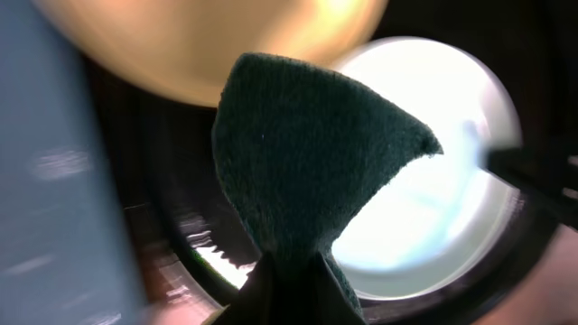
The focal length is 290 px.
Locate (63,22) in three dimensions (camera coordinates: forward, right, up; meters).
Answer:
(0.159, -0.125, 0.077)

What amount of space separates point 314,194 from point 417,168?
0.164 m

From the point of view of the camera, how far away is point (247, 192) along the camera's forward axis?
92 millimetres

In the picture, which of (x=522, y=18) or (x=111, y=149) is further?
(x=522, y=18)

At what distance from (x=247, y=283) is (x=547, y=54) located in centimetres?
30.4

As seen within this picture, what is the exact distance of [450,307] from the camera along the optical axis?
25.0 cm

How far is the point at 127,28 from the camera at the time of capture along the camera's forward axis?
0.156 metres

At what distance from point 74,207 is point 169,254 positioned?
63 mm

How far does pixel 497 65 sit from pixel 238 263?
9.84 inches

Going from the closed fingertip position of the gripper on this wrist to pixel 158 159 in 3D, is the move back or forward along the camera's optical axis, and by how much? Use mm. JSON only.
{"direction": "forward", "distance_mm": 86}

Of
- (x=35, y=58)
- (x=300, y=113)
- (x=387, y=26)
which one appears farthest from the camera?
(x=387, y=26)

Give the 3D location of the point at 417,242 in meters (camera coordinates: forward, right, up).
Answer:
(0.235, 0.101, -0.064)

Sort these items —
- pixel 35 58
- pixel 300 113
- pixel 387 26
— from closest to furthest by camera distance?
pixel 300 113, pixel 35 58, pixel 387 26

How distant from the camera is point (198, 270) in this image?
198 millimetres

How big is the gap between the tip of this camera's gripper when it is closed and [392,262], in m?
0.166

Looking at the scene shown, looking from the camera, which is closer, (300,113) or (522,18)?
(300,113)

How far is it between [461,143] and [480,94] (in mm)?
40

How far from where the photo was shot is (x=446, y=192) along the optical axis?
0.233 meters

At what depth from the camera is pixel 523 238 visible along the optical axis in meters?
0.259

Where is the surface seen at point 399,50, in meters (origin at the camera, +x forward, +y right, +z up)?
(0.204, 0.075, 0.079)

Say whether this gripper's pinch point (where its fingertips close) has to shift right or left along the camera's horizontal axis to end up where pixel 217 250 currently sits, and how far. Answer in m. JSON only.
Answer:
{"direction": "left", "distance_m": 0.049}

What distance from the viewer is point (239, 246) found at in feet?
0.661

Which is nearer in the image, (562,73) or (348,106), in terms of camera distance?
(348,106)

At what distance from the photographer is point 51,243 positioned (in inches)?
6.92

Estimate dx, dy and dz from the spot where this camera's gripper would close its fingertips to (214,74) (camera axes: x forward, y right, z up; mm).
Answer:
(80, -45, 87)

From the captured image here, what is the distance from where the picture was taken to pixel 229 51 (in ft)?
0.576

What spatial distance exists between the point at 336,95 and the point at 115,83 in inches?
5.70
